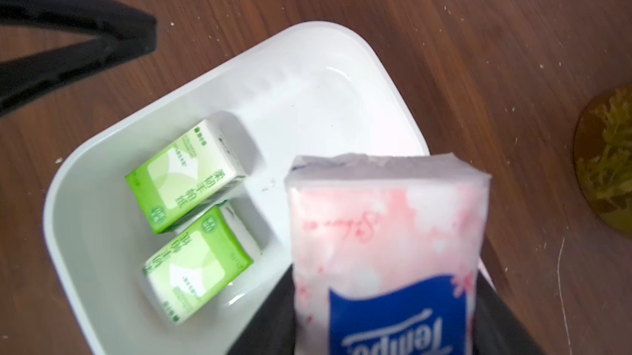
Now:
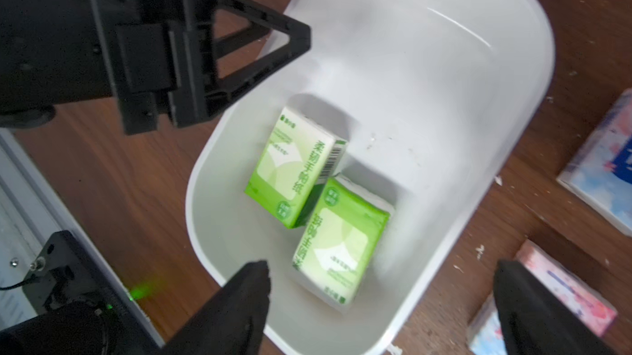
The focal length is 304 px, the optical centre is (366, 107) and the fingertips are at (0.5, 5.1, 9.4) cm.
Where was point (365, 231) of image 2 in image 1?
[225, 267]
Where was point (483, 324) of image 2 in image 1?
out of view
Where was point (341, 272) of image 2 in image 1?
[186, 294]
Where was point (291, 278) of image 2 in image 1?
[134, 281]
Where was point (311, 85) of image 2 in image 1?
[239, 109]
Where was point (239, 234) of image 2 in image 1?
[101, 218]
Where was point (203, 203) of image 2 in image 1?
[78, 176]
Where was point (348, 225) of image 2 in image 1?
[212, 256]
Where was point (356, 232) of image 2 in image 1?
[216, 265]
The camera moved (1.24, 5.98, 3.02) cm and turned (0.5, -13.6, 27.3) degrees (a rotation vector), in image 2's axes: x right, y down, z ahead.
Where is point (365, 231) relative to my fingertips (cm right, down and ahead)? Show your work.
Same point in image 1: (225, 267)
Lens distortion: small
With the camera's turn undone = (225, 267) rotated by (-0.5, 13.6, -27.3) degrees = (386, 291)
Parallax in y = 291 - 231 = 60 px
Pixels from centre = 291 - 107 = 184 px
Depth = (focal length * move down - pixels from centre * move ahead) / parallax = (304 * 5.98 - 184 * 3.02) / 60 = (1817.92 - 555.68) / 60 = 1262.24 / 60 = 21.0 cm
Right of the camera ≈ -0.1 cm
Down from the camera ≈ 8.0 cm
Offset = (right, down, depth) - fingertips = (-0.1, 8.0, 21.0) - (0.5, 5.1, 9.4) = (-0.6, 2.9, 11.6) cm
Would the fingertips close on that exact spot? no
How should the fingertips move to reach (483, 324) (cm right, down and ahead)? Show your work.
Same point in image 1: out of view, so can't triangulate
Depth by eye ≈ 19.6 cm
Right of the camera ≈ 7.5 cm
Down from the camera ≈ 13.1 cm
Offset = (right, down, depth) - fingertips = (7.5, 13.1, 19.6) - (0.5, 5.1, 9.4) = (7.0, 8.0, 10.2) cm
Would the fingertips close on that exact spot? no
